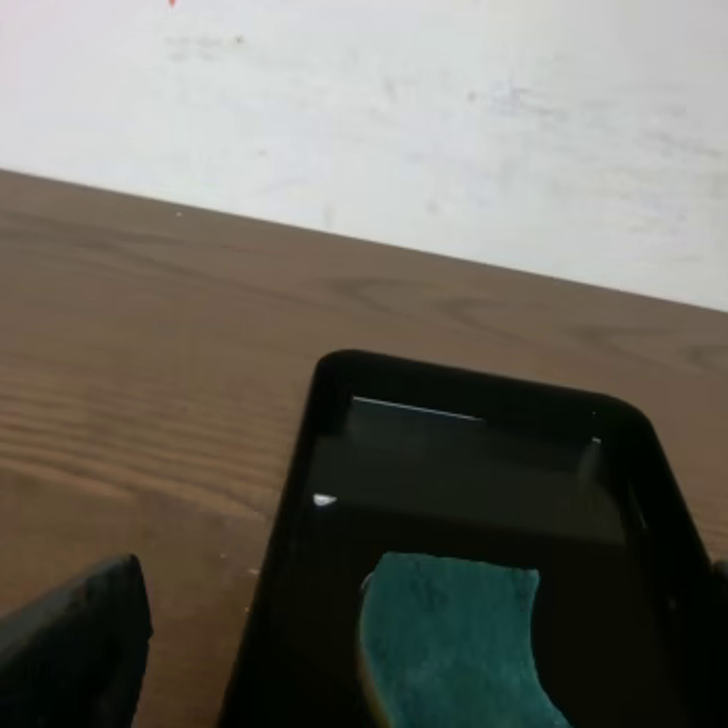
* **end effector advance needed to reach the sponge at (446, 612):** 11.7 cm
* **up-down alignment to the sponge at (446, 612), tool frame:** down: 12.9 cm
